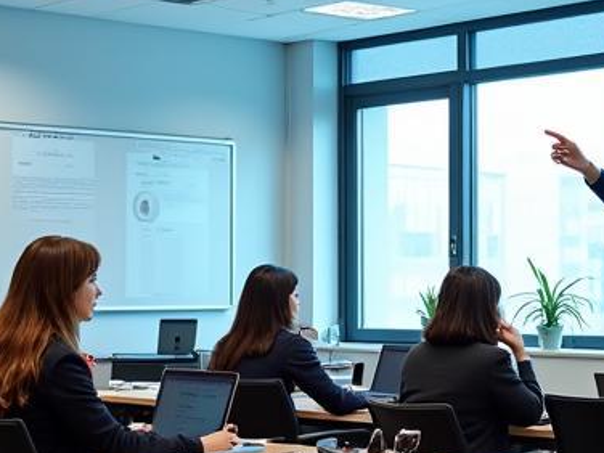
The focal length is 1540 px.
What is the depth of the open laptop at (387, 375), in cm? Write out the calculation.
Opposite edges: (396, 343), (382, 400)
Physical size ~ 28.4 cm
Apparent size = sqrt((396 - 382)**2 + (400 - 343)**2) = 59 px
Distance = focal length * physical size / apparent size = 1540 * 28.4 / 59 = 741.3 cm
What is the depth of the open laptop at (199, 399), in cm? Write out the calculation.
Opposite edges: (155, 403), (232, 403)
Physical size ~ 25.2 cm
Apparent size = 232 - 155 = 77 px
Distance = focal length * physical size / apparent size = 1540 * 25.2 / 77 = 504.0 cm
